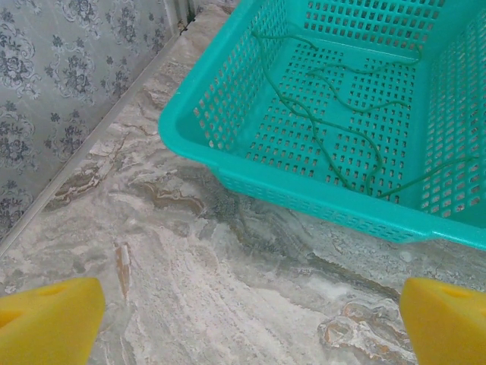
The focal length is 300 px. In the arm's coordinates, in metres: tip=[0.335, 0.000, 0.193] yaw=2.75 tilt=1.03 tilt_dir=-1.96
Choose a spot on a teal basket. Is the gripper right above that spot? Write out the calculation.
Teal basket: pixel (225, 119)
Spot straight below the gripper: (249, 347)
Offset right in the picture ~ -0.026 m
Offset up in the picture ~ 0.200 m
Picture right, in the arm's axes = (cos(yaw), sin(yaw)) = (cos(2.75), sin(2.75)) = (-0.924, 0.382)
Picture up, in the arm's axes = (-sin(yaw), cos(yaw)) = (-0.382, -0.924)
Move = offset right * picture right + offset up * picture up = -0.026 * (-0.924, 0.382) + 0.200 * (-0.382, -0.924) = (-0.052, -0.195) m
New position = tip + move = (0.335, 0.000) + (-0.052, -0.195) = (0.283, -0.195) m
Length of the move = sqrt((-0.052)**2 + (-0.195)**2) = 0.202 m
Lined up (within 0.02 m)? 0.202 >= 0.02, so no
